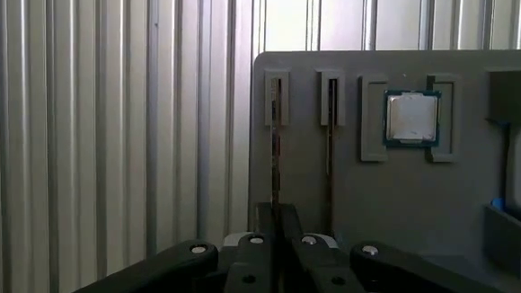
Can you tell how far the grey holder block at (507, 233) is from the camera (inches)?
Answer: ~8.7 inches
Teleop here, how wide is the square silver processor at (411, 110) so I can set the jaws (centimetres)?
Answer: ~3.2 centimetres
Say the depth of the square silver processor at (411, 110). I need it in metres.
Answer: ~0.232 metres
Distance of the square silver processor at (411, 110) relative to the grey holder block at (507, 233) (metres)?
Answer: ~0.096 metres
